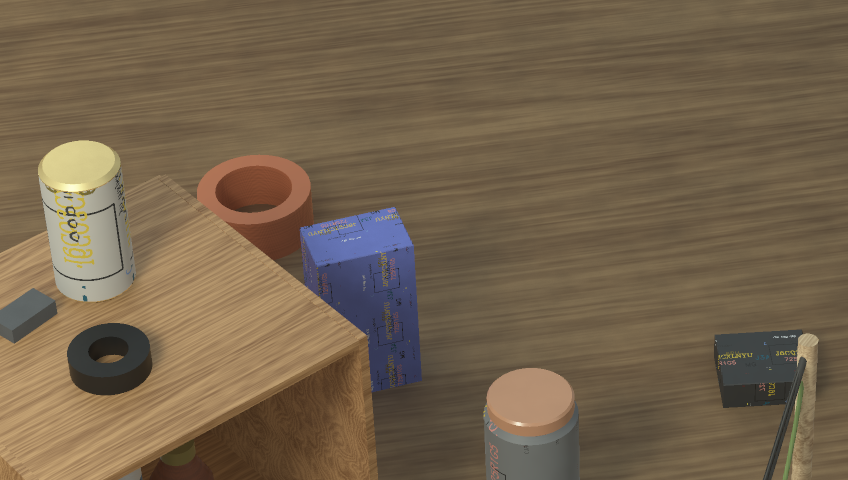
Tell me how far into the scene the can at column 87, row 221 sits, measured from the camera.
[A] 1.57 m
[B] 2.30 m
[B] 2.30 m
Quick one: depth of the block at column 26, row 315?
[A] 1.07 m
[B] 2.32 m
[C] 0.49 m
[B] 2.32 m
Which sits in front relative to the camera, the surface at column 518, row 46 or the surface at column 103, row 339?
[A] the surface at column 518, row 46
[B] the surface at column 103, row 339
[B] the surface at column 103, row 339
